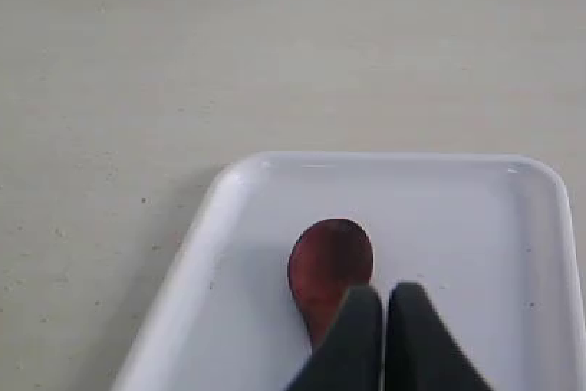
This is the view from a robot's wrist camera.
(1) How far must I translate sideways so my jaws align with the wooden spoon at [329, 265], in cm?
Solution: 2.7 centimetres to the left
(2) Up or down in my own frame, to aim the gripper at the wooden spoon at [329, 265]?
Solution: down
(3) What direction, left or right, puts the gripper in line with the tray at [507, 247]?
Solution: right
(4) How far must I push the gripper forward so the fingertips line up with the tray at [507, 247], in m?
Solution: 0.220 metres
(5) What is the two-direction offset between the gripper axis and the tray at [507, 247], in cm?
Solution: 6.3 centimetres to the right, 10.4 centimetres down
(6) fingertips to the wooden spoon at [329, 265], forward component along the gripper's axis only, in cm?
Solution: 19.5 centimetres
